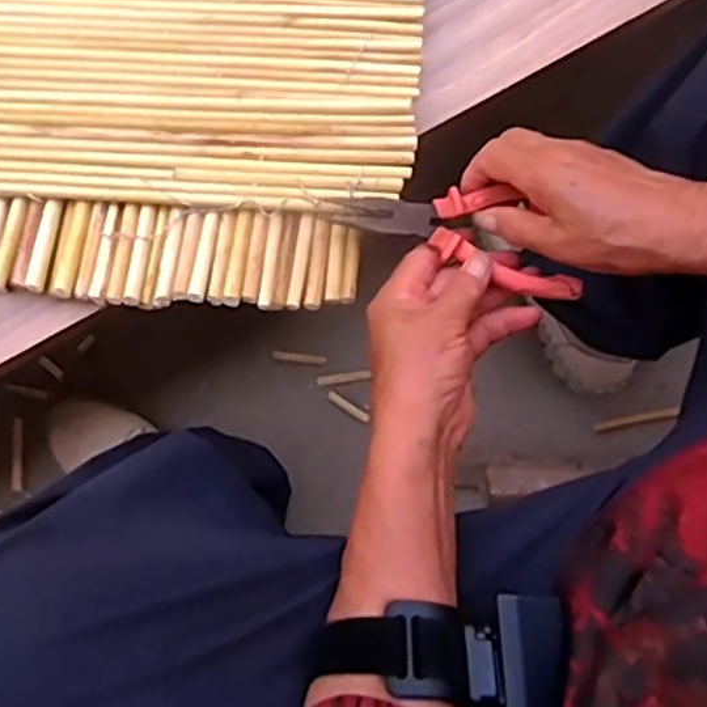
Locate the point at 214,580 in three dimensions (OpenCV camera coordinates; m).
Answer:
(-0.063, 0.097, 0.348)

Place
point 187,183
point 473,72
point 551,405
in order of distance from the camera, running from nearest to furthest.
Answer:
point 187,183 < point 473,72 < point 551,405

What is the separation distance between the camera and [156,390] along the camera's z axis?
71.7 cm

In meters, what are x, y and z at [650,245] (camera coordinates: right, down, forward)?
(0.143, -0.055, 0.370)

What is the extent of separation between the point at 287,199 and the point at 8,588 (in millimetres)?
255

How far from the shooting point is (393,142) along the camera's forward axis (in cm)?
45.9

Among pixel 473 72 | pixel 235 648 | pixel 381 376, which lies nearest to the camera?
pixel 235 648

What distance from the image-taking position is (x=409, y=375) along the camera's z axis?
1.274 feet

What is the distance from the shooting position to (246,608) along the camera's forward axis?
1.145ft

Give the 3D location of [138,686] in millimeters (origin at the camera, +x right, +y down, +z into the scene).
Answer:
(-88, 130, 321)

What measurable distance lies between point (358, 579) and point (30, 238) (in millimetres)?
279

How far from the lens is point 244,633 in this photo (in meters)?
0.345

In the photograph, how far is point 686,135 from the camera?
458 mm

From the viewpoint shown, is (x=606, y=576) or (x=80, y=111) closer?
(x=606, y=576)

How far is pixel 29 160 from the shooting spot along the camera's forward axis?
0.445 metres

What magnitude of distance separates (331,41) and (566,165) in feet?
0.606

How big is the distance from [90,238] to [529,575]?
31.4 centimetres

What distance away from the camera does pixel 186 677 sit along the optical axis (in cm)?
33.1

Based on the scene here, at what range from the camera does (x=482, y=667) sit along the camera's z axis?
353 millimetres

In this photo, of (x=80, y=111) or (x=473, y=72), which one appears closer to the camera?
(x=80, y=111)

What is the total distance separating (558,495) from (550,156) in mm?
187

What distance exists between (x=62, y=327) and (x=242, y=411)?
0.929 ft

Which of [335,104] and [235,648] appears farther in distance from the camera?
[335,104]
